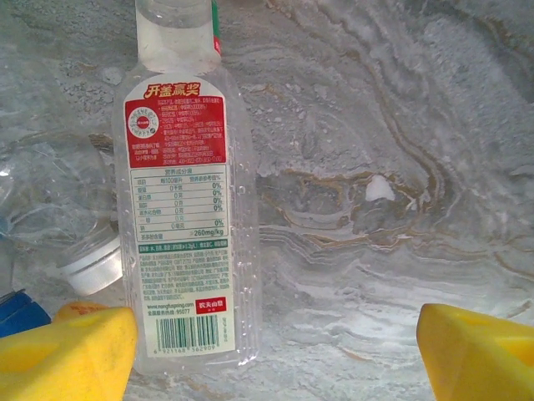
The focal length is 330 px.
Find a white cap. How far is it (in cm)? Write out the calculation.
Location: (98, 269)
Endpoints: (89, 253), (107, 285)
Size in the image = sqrt((107 - 89)**2 + (285 - 253)**2) = 37 px
Physical size ~ 1.8 cm
Distance = focal length * physical size / size in the image = 330 * 1.8 / 37 = 16.1 cm
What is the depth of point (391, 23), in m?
0.222
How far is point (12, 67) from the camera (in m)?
0.176
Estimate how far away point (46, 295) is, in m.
0.181
